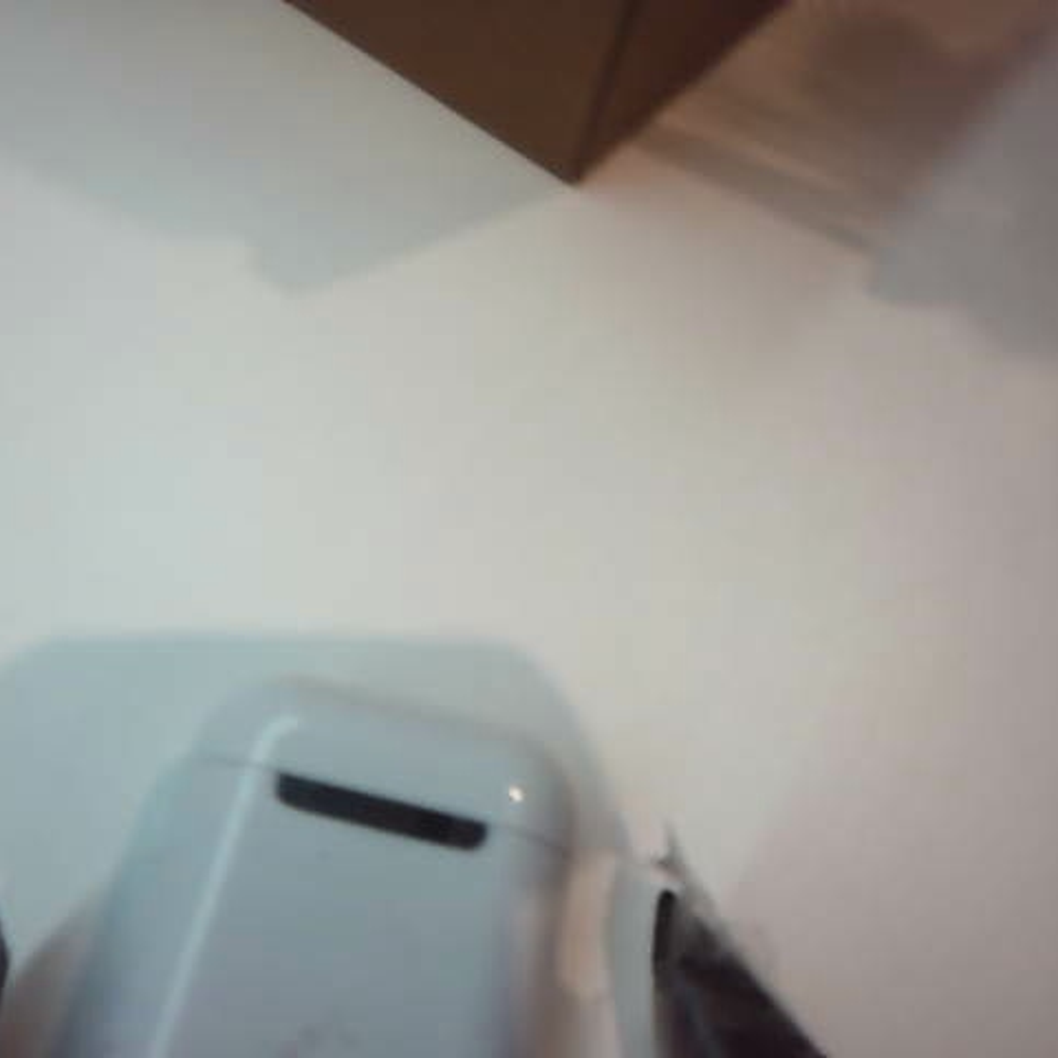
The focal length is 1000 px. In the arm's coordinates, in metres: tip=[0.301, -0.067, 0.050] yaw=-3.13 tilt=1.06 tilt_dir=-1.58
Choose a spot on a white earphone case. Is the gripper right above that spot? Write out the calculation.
White earphone case: at (327, 904)
Spot straight below the gripper: (326, 946)
Error right in the image ≈ -0.001 m
Error up in the image ≈ 0.004 m
Image right, in the arm's axes = (cos(yaw), sin(yaw)) = (cos(-3.13), sin(-3.13)) = (-1.000, -0.012)
Image up, in the arm's axes = (-sin(yaw), cos(yaw)) = (0.012, -1.000)
Move = error right × image right + error up × image up = -0.001 × (-1.000, -0.012) + 0.004 × (0.012, -1.000) = (0.001, -0.004) m
Goal = tip + move = (0.301, -0.067) + (0.001, -0.004) = (0.302, -0.071) m
Distance to move = √(0.001² + (-0.004)²) = 0.004 m
Lined up (within 0.02 m)? 0.004 < 0.02, so yes
